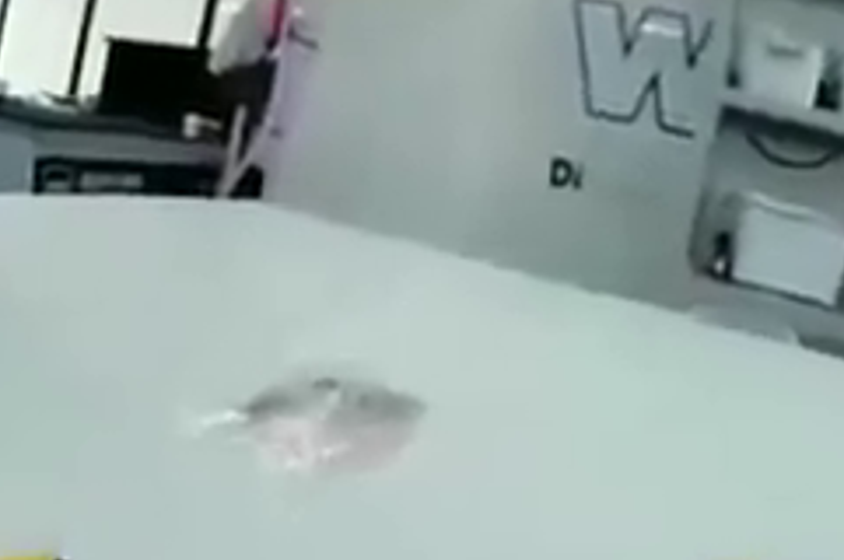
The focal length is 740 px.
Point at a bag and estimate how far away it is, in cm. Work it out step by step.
Location: (313, 418)
Opposite edges: (201, 421), (418, 421)
Apparent size = 418 - 201 = 217 px
True size ≈ 11.5 cm
Distance = focal length × true size / apparent size = 740 × 11.5 / 217 = 39.2 cm
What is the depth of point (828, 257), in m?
2.02
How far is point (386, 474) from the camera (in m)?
0.34
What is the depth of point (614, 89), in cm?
264.8
